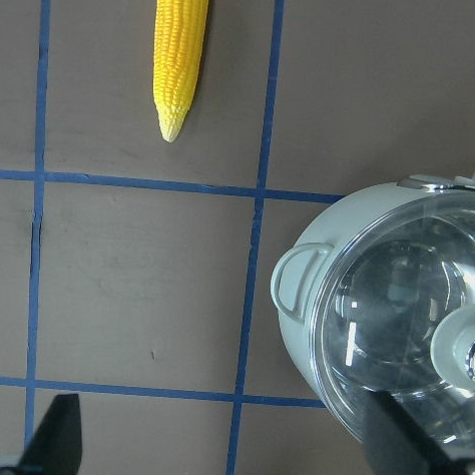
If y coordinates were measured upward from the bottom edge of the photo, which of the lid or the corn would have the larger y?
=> the corn
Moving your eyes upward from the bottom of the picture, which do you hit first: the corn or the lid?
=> the lid
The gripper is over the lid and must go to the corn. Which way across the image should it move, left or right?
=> left
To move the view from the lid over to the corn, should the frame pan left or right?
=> left
